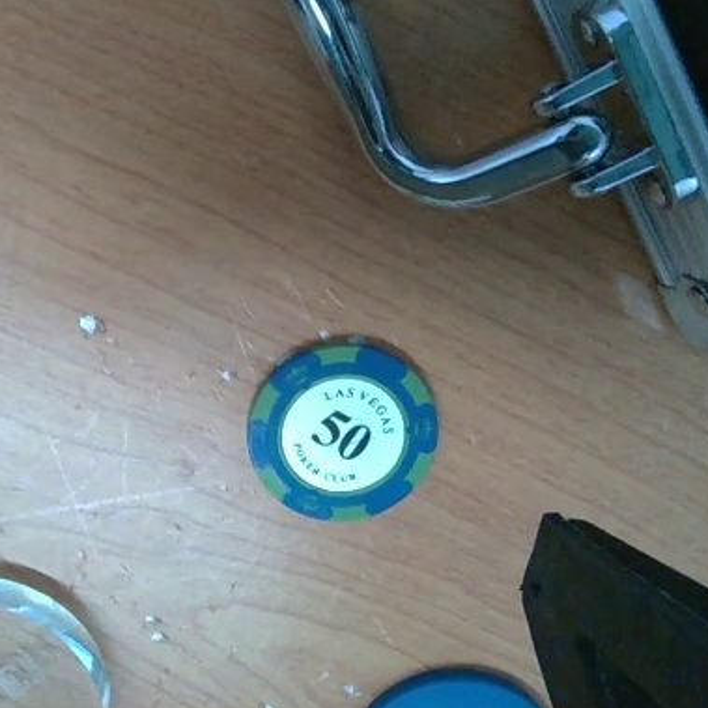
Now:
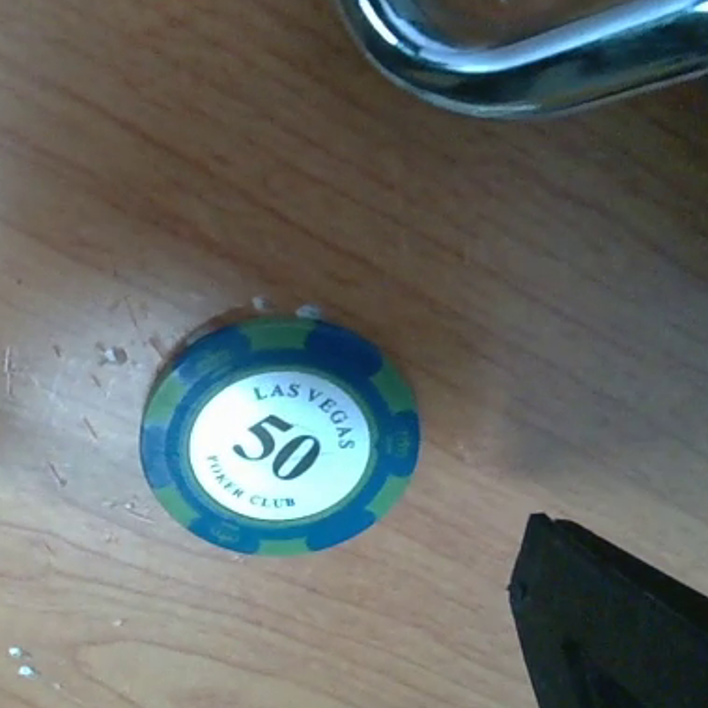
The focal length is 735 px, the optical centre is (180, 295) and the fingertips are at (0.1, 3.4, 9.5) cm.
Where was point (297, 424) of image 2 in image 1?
[354, 417]
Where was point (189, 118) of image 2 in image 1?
[276, 218]
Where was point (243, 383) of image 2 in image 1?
[316, 389]
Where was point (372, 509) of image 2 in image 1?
[409, 479]
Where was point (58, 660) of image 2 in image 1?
[183, 625]
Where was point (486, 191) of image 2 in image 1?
[463, 256]
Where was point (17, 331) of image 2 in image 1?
[164, 362]
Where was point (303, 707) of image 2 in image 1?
[370, 658]
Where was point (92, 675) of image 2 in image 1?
[208, 637]
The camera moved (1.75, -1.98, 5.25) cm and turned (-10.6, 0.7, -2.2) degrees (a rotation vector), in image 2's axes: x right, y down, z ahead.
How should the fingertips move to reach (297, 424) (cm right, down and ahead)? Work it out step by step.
Match in image 1: (354, 417)
Lens distortion: small
Corrected for the turn = (354, 417) rotated by (10.6, -0.7, 2.2) degrees = (340, 286)
Disparity in y = 286 − 424 = -138 px
Pixels from centre = 286 − 295 = -9 px
Depth = (focal length × move down − pixels from centre × move ahead) / disparity = (735 × (-1.98) − (-9) × 5.25) / (-138) = (-1455.3 − (-47.25)) / (-138) = -1408.05 / (-138) = 10.2 cm
Right of the camera = (x − centre x) × depth / focal length = (297 − 180) × 10.2 / 735 = 1.6 cm
Down from the camera = (y − centre y) × depth / focal length = (424 − 295) × 10.2 / 735 = 1.8 cm
From the fingertips = (right, down, depth) − fingertips = (1.6, 1.8, 10.2) − (0.1, 3.4, 9.5) = (1.5, -1.6, 0.7) cm
Would the fingertips close on that exact spot? maybe
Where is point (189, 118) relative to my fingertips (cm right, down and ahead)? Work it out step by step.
Match in image 1: (276, 218)
Lens distortion: small
Corrected for the turn = (276, 218) rotated by (10.6, -0.7, 2.2) degrees = (276, 80)
Disparity in x = 276 − 189 = 87 px
Pixels from centre = 276 − 180 = 96 px
Depth = (focal length × move right − pixels from centre × move ahead) / disparity = (735 × 1.75 − 96 × 5.25) / 87 = (1286.25 − 504) / 87 = 782.25 / 87 = 9.0 cm
Right of the camera = (x − centre x) × depth / focal length = (189 − 180) × 9.0 / 735 = 0.1 cm
Down from the camera = (y − centre y) × depth / focal length = (118 − 295) × 9.0 / 735 = -2.2 cm
From the fingertips = (right, down, depth) − fingertips = (0.1, -2.2, 9.0) − (0.1, 3.4, 9.5) = (0.0, -5.6, -0.5) cm
Would the fingertips close on that exact spot? no
